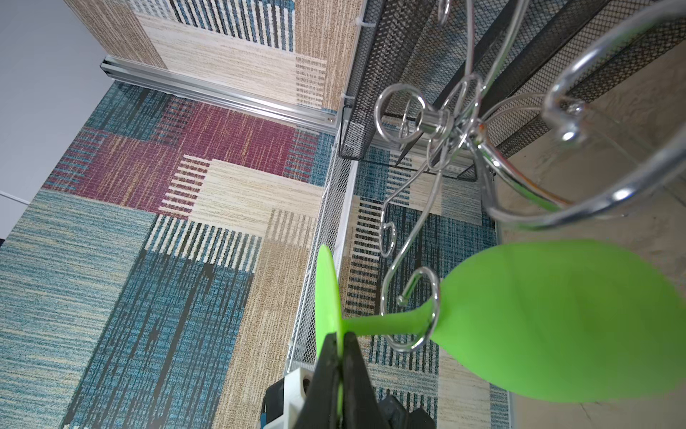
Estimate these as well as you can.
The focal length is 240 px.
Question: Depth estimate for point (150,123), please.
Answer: 0.543 metres

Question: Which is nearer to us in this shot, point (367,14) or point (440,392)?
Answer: point (367,14)

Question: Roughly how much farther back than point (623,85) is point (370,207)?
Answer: 0.221 metres

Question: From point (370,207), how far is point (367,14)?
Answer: 0.342 metres

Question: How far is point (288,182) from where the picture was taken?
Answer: 0.558 metres

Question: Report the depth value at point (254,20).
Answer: 0.421 metres

